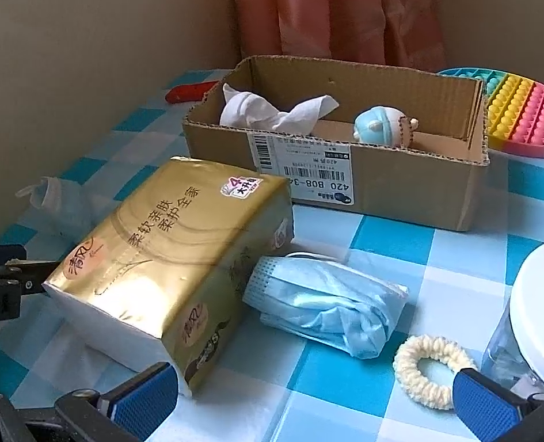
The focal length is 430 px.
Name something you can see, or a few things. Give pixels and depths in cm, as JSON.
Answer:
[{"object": "folded blue mask", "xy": [326, 307], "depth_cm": 21.9}, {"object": "tissue pack", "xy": [171, 267], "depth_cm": 21.1}, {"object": "cardboard box", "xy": [390, 186], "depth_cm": 28.6}, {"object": "rainbow pop-it", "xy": [533, 111], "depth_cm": 40.3}, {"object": "cream scrunchie", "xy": [433, 370], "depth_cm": 21.0}]

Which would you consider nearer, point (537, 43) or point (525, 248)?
point (525, 248)

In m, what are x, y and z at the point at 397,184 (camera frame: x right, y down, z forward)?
(0.084, -0.026, 0.282)

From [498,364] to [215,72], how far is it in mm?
513

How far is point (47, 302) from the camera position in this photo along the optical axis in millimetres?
287

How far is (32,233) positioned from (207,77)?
1.043 feet

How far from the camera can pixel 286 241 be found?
0.910 feet

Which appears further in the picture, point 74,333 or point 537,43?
point 537,43

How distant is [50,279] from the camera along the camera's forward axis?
0.719 feet

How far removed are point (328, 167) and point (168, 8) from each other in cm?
39.3

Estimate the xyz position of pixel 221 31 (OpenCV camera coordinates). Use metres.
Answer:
(-0.088, -0.311, 0.655)

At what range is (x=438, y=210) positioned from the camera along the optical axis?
28.3 centimetres

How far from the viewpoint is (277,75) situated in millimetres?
403

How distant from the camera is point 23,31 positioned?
339 mm

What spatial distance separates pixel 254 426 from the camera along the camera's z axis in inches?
7.90

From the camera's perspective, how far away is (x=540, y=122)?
38.4cm

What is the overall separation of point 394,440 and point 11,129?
413mm

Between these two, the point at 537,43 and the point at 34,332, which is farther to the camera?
the point at 537,43
